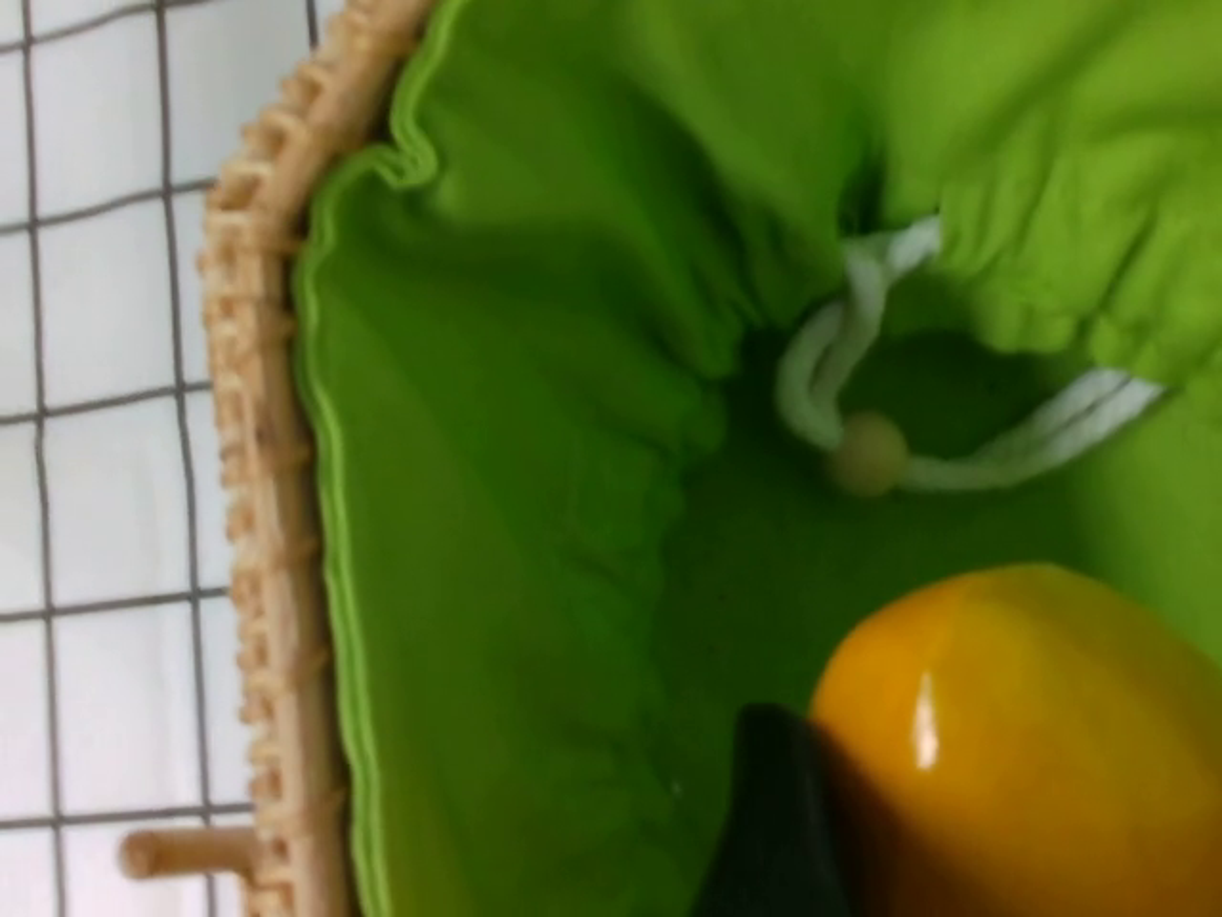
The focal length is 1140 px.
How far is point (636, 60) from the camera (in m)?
0.150
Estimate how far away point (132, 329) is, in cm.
28.2
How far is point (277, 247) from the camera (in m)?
0.124
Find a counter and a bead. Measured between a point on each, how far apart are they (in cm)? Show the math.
Counter: pixel (96, 480), depth: about 28.1 cm
Bead: pixel (869, 453), depth: about 19.9 cm
Offset in the image plane: about 16.9 cm
Depth offset = 28.1 - 19.9 = 8.2 cm
Total distance = sqrt(offset in the image plane^2 + depth offset^2) = sqrt(16.9^2 + 8.2^2) = 18.8 cm
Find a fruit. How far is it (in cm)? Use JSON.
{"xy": [1012, 747], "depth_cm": 10.1}
